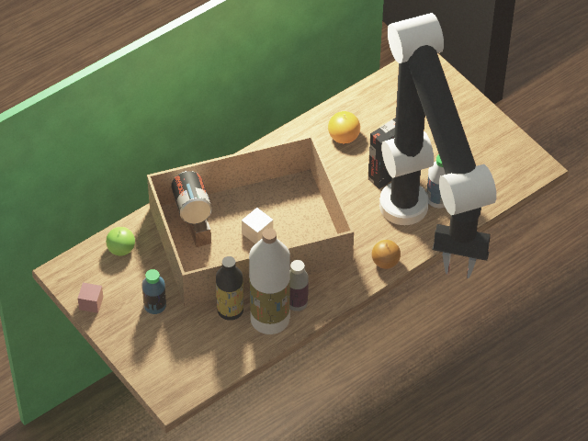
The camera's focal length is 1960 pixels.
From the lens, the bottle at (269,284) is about 13.9 feet away.
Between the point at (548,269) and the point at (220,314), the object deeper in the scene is the point at (548,269).
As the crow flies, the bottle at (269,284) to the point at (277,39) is 2.8 feet.
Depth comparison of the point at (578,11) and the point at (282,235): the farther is the point at (578,11).
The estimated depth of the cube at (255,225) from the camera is 14.8 feet.
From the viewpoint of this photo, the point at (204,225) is 14.8 feet away.
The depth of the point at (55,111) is 14.7 feet.
